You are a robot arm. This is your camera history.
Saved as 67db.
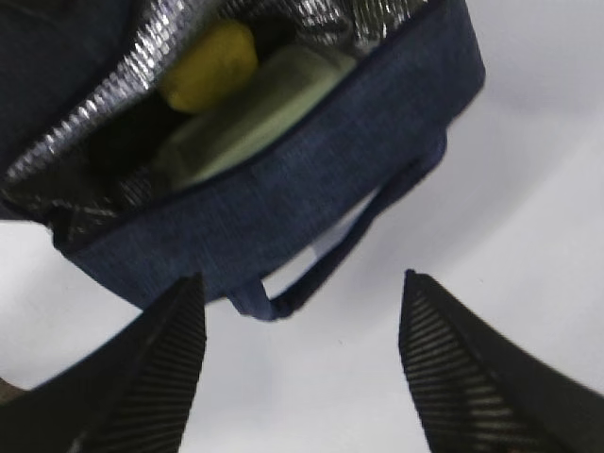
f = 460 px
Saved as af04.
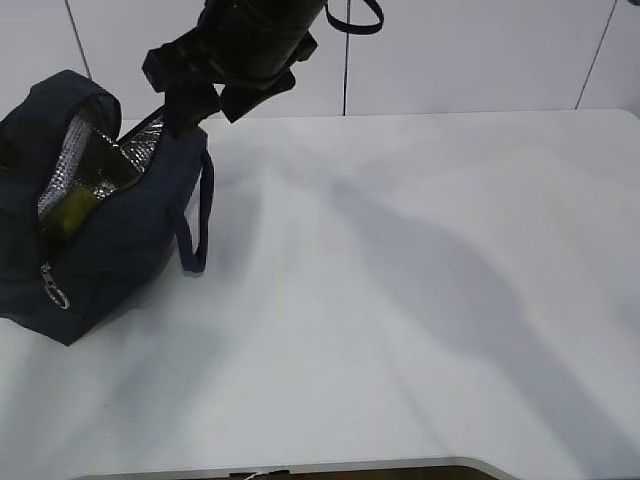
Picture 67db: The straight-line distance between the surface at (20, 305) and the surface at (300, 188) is 29 cm.
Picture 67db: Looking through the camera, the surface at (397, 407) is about 30 cm away.
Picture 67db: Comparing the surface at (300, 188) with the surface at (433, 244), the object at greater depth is the surface at (433, 244).
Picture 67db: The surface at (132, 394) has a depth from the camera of 7 cm.
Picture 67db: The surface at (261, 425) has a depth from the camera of 31 cm.
